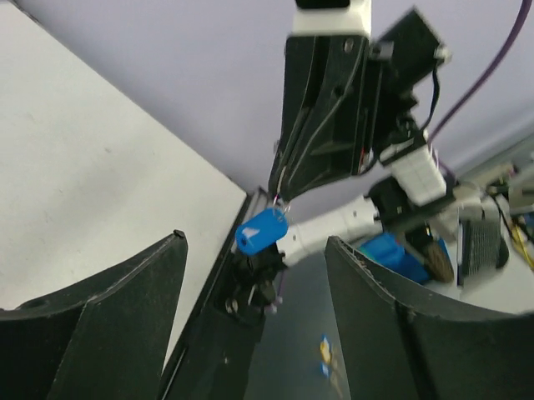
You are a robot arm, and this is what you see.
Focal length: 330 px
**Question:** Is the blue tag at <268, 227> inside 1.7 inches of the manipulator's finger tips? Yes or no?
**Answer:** no

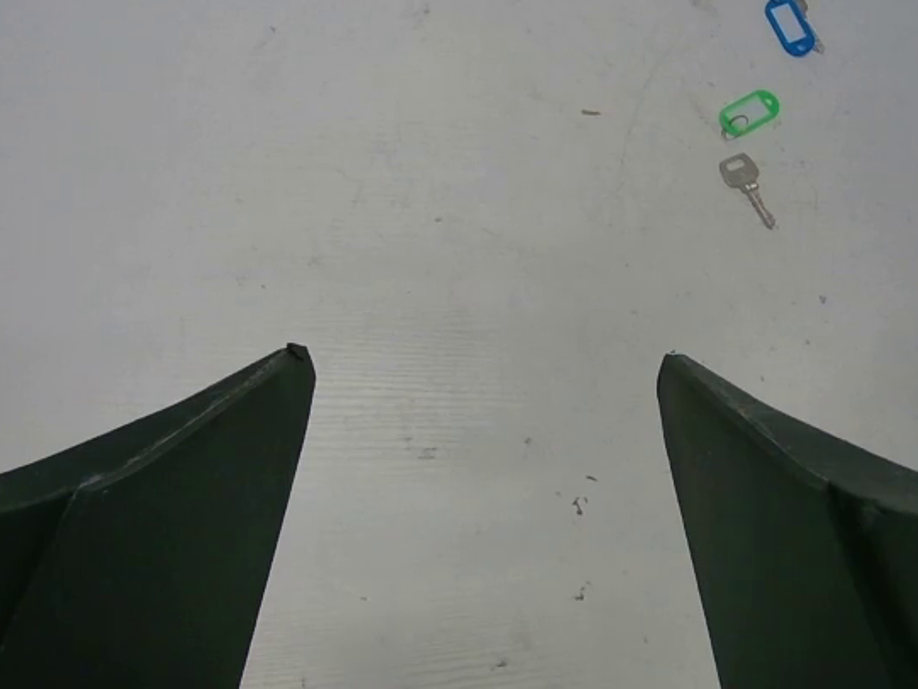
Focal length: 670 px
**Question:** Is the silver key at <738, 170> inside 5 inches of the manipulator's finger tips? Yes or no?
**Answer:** no

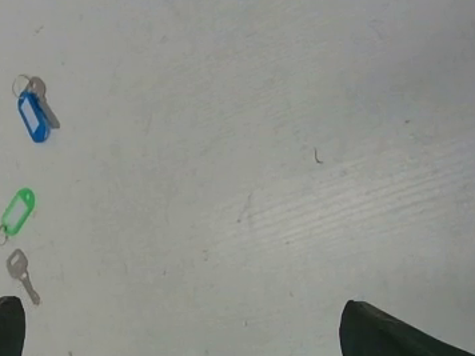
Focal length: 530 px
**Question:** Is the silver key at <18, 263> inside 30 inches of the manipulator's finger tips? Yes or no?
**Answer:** yes

